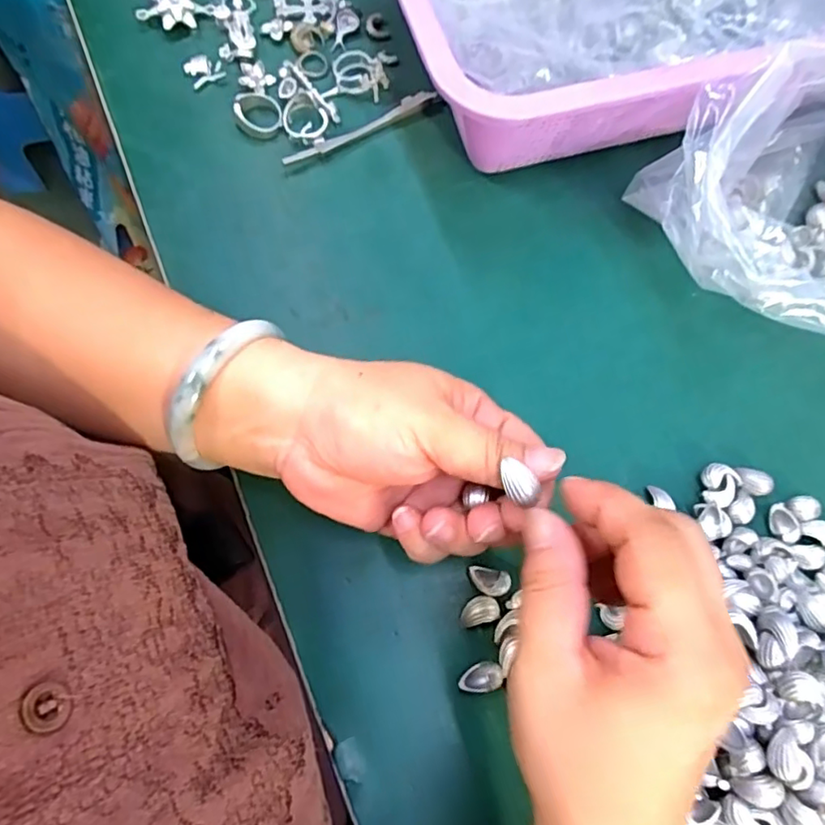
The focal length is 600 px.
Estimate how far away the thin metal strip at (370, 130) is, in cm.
35.6
